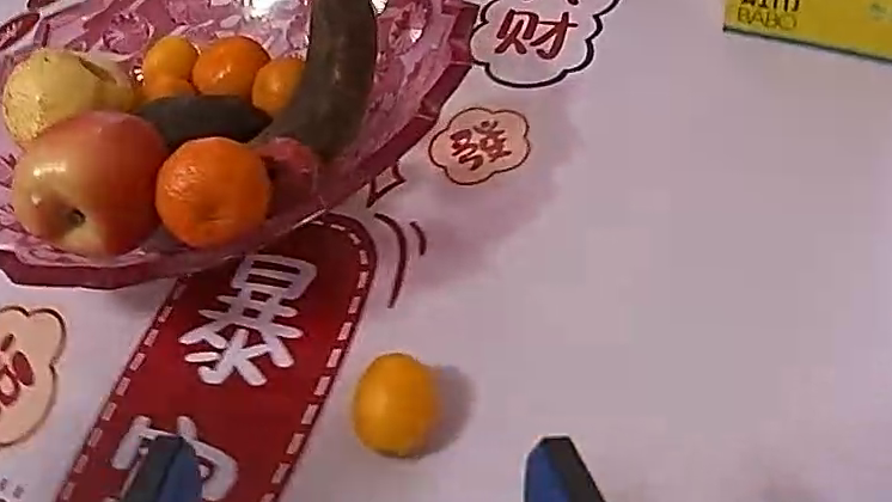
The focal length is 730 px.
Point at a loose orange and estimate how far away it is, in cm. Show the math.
Position in the image: (393, 404)
Endpoints: (395, 353), (395, 454)
Size in pixels = 454 - 353 = 101 px
Actual size ~ 3.6 cm
Depth = focal length * actual size / size in pixels = 730 * 3.6 / 101 = 26.0 cm
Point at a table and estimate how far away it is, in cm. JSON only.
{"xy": [776, 275], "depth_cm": 27.7}
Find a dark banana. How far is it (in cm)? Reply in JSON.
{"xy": [336, 61], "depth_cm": 33.6}
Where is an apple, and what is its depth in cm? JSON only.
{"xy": [86, 181], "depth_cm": 27.0}
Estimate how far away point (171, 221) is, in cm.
28.0
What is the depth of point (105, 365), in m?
0.320
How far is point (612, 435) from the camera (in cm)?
25.2
